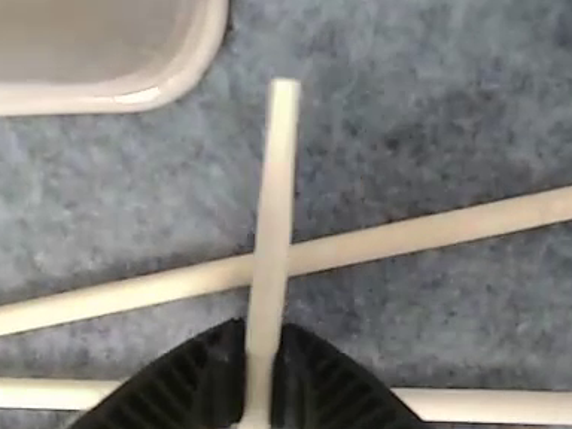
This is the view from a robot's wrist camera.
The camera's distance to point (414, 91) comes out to 0.12 metres.
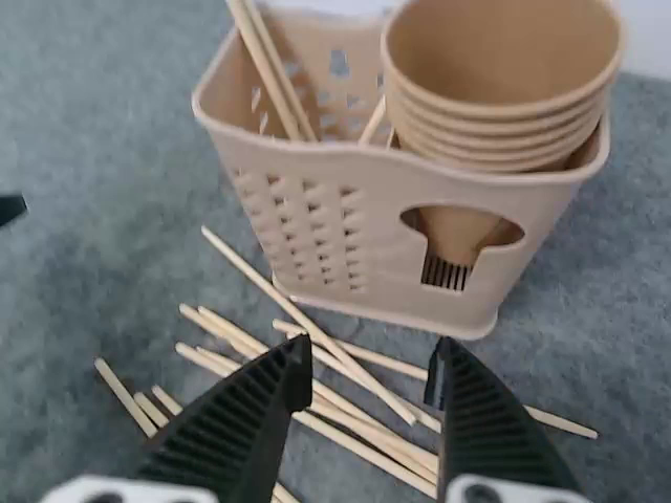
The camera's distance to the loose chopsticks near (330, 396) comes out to 0.27 metres.
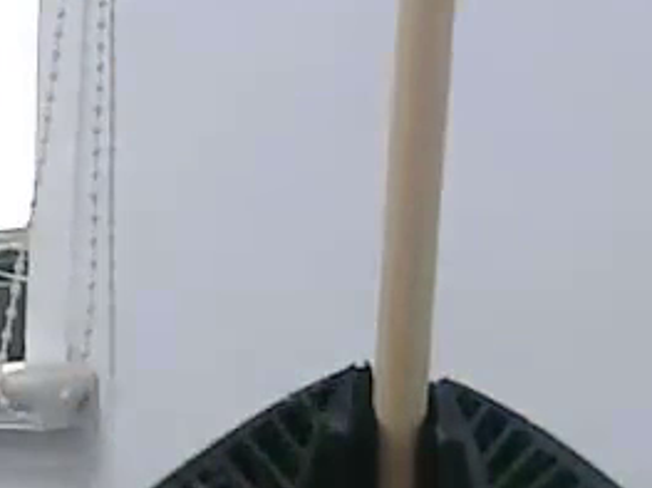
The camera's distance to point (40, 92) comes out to 0.67 metres.
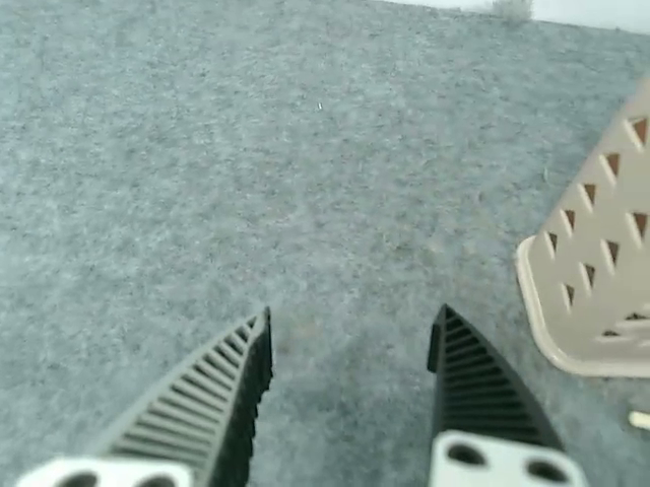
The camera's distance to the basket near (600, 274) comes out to 0.16 metres.
